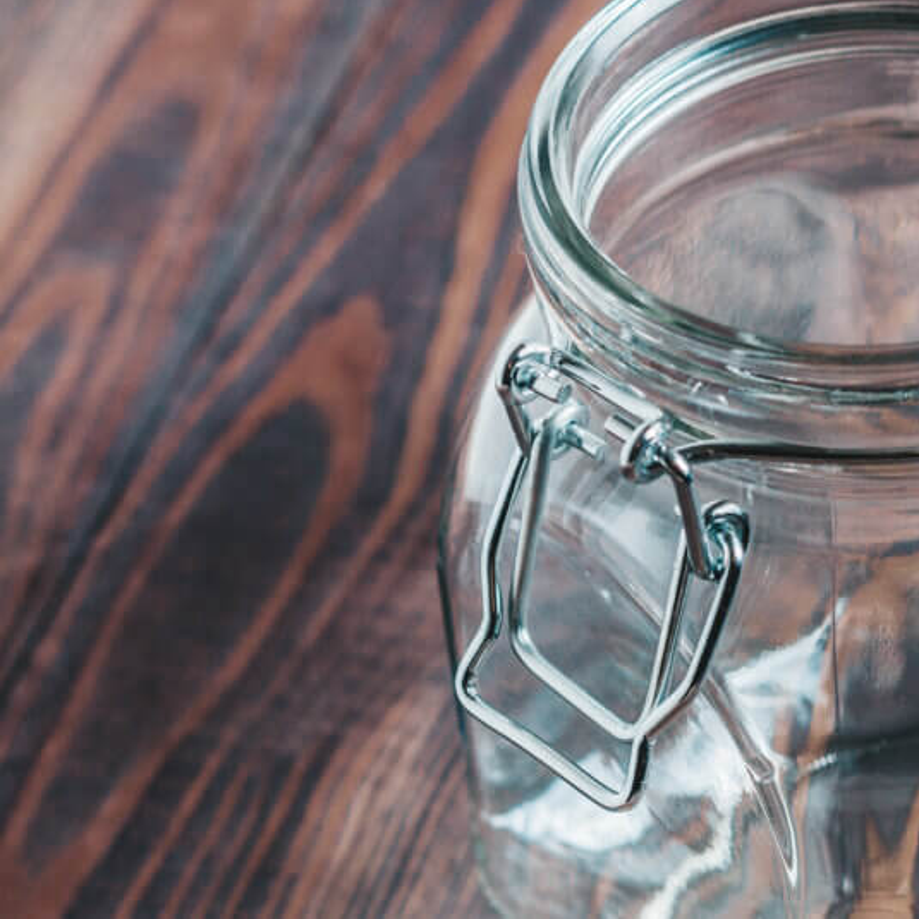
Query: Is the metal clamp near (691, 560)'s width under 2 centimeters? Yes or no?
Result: No
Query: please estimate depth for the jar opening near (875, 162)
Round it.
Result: About 47 centimeters
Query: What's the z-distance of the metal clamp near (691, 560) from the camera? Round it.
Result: About 39 centimeters
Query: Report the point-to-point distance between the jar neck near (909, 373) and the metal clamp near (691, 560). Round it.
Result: About 4 centimeters
